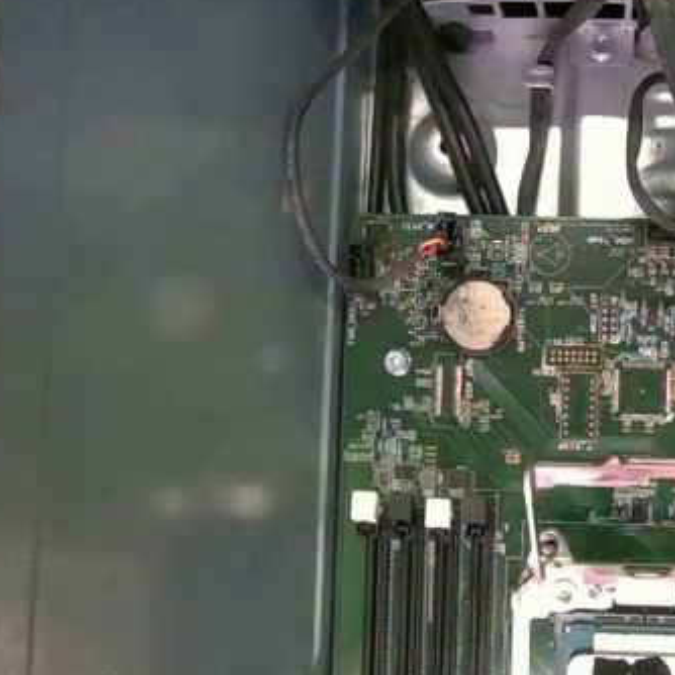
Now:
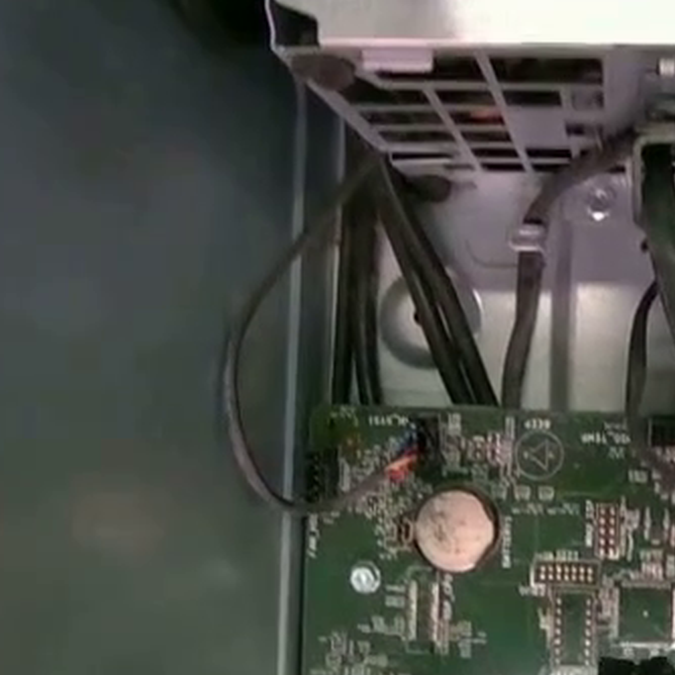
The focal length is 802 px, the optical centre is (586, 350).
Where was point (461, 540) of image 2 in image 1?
[482, 322]
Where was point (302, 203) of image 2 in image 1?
[346, 33]
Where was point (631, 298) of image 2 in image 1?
[629, 130]
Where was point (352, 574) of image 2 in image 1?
[386, 358]
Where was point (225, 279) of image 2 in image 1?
[289, 68]
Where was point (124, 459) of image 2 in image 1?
[218, 169]
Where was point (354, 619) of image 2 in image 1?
[387, 399]
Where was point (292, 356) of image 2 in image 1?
[336, 166]
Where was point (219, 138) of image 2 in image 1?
out of view
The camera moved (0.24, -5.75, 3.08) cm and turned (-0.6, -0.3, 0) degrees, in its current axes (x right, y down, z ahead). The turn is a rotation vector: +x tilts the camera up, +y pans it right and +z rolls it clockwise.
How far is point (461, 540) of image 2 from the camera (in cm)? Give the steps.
Same point in image 1: (482, 322)
Lens distortion: small
Without the rotation = (482, 322) rotated by (0.6, 0.3, 0) degrees = (486, 314)
Disparity in y = 314 - 540 = -226 px
Pixels from centre = 314 - 350 = -36 px
Depth = (focal length * move down - pixels from centre * move ahead) / disparity = (802 * (-5.75) - (-36) * 3.08) / (-226) = (-4611.5 - (-110.88)) / (-226) = -4500.62 / (-226) = 19.9 cm
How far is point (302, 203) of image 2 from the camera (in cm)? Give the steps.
Same point in image 1: (346, 33)
Lens distortion: small
Without the rotation = (346, 33) rotated by (0.6, 0.3, 0) degrees = (350, 24)
Disparity in y = 24 - 203 = -179 px
Pixels from centre = 24 - 350 = -326 px
Depth = (focal length * move down - pixels from centre * move ahead) / disparity = (802 * (-5.75) - (-326) * 3.08) / (-179) = (-4611.5 - (-1004.08)) / (-179) = -3607.42 / (-179) = 20.2 cm
